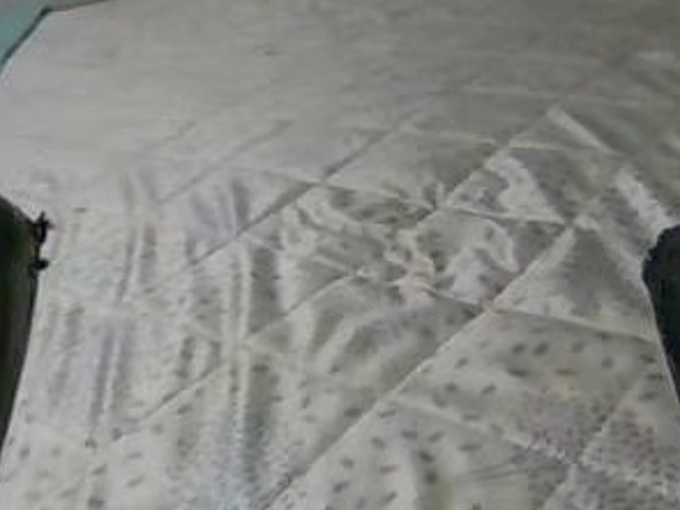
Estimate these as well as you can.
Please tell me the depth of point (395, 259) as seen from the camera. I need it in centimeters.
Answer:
57.0 cm.
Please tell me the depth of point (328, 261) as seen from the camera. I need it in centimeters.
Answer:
57.8 cm.
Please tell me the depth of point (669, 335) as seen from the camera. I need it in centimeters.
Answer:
10.5 cm.
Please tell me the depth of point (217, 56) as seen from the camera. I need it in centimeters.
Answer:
99.6 cm.
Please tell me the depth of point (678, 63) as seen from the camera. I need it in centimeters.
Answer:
78.6 cm.
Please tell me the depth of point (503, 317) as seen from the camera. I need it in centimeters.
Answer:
50.2 cm.
